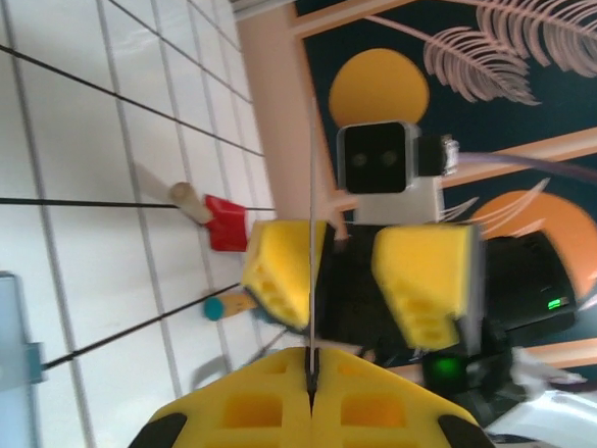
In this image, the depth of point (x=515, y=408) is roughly 11.9 in.
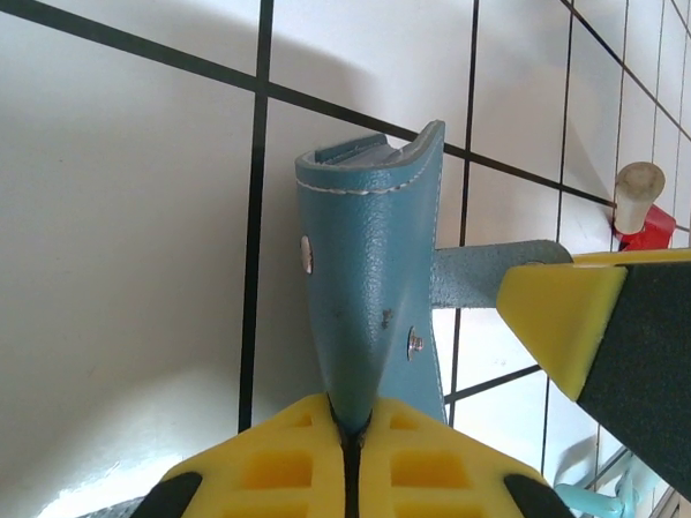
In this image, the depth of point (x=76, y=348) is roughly 3.6 in.
